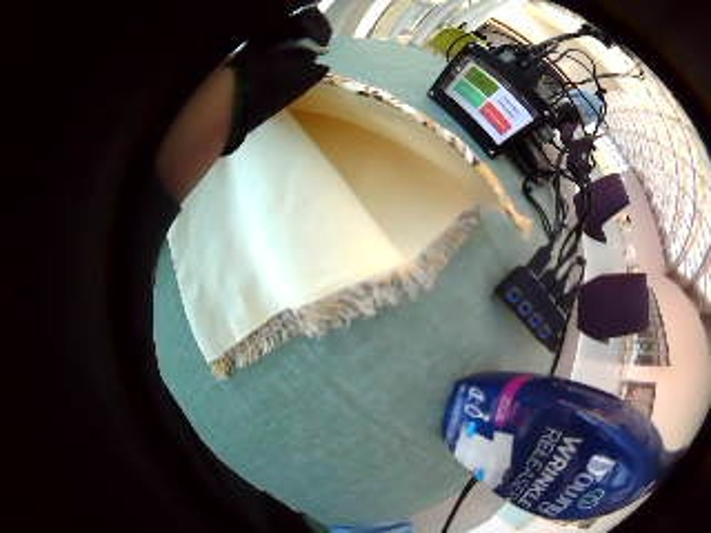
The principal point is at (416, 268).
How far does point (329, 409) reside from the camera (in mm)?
97

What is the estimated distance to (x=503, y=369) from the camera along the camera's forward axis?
17.0 centimetres

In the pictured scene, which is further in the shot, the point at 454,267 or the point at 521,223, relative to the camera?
the point at 454,267

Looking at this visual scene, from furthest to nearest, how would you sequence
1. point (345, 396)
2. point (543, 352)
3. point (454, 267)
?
point (543, 352)
point (454, 267)
point (345, 396)

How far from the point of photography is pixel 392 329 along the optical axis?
0.127 meters

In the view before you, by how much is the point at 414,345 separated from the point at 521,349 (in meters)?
0.147

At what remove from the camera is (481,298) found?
166 mm

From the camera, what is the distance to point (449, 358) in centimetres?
14.4

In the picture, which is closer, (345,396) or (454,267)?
(345,396)

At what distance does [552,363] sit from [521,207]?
0.259 m

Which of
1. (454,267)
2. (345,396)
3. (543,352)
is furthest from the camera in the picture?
(543,352)

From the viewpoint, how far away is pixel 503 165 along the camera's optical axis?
219 millimetres

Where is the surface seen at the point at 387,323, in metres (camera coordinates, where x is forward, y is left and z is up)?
(0.127, 0.021, -0.039)

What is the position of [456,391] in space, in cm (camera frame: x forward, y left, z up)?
(13.2, -3.5, -10.7)

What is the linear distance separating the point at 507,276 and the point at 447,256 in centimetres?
7.3

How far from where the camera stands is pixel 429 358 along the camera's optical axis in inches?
5.37

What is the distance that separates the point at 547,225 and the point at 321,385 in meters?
0.350

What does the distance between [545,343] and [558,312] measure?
3.6 centimetres

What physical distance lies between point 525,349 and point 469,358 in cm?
9.9

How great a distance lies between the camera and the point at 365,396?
0.111 m

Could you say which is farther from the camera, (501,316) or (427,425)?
(501,316)

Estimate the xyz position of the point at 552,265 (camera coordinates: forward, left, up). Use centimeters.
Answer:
(24.3, -22.0, 0.5)

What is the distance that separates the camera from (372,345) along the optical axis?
12.0cm
